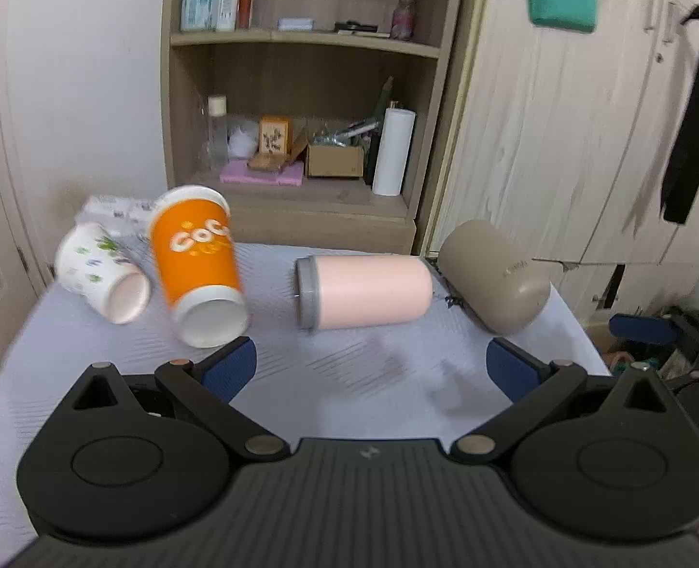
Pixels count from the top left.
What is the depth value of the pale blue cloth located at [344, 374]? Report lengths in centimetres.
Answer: about 28.0 centimetres
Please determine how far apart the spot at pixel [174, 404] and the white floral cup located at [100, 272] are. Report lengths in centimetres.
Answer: about 23.7 centimetres
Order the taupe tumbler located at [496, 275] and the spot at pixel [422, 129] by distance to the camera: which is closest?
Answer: the taupe tumbler located at [496, 275]
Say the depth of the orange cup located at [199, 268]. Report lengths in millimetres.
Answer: about 261 millimetres
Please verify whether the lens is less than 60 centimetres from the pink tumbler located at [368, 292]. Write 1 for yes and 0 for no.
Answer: 1
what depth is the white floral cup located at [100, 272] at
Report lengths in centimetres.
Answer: about 24.8 centimetres
